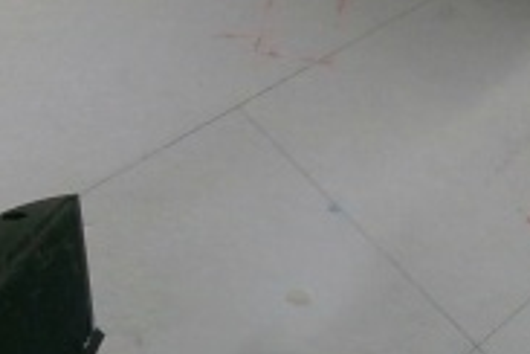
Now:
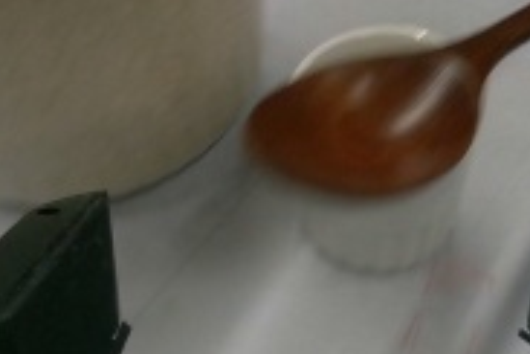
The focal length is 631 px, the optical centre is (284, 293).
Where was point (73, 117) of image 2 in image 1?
out of view
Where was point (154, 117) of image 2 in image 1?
out of view
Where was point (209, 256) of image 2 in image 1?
out of view
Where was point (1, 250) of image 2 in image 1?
on the gripper
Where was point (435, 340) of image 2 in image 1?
out of view
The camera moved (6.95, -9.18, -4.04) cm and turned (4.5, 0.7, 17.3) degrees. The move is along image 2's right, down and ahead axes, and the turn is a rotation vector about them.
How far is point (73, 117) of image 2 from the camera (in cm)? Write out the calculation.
Match in image 1: out of view, so can't triangulate
Depth by eye ≈ 21.8 cm
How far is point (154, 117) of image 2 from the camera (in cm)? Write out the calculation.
Match in image 1: out of view, so can't triangulate
Depth by eye ≈ 23.6 cm
